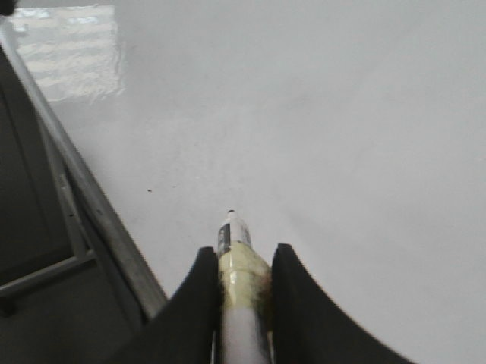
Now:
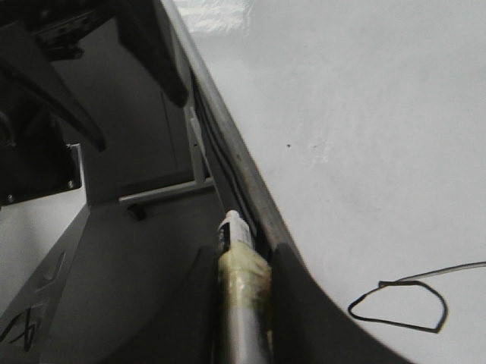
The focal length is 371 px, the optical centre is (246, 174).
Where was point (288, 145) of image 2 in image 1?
[149, 190]
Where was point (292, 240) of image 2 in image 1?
[158, 285]
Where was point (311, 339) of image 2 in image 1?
on the gripper
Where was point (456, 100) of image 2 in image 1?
[282, 129]
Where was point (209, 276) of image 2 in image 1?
on the gripper
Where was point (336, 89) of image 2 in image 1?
[187, 131]
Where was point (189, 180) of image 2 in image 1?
[67, 256]
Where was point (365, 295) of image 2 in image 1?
hidden
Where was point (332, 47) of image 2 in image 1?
[179, 95]
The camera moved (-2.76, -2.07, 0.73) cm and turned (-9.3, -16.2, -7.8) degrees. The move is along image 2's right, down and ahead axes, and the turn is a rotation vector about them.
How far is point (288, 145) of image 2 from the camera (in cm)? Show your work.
Match in image 1: (149, 190)
Lens distortion: small
With the camera's turn undone = (149, 190) rotated by (9.3, 16.2, 7.8) degrees = (258, 124)
Shift in x = 258 − 288 = -30 px
Pixels from centre = 258 − 246 = 12 px
Depth = (focal length × move right − pixels from centre × move ahead) / shift = (371 × (-2.76) − 12 × 0.73) / (-30) = (-1023.96 − 8.76) / (-30) = -1032.72 / (-30) = 34.4 cm
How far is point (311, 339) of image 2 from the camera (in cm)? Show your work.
Match in image 1: it moves with the camera, so can't triangulate
Depth by eye ≈ 6.7 cm
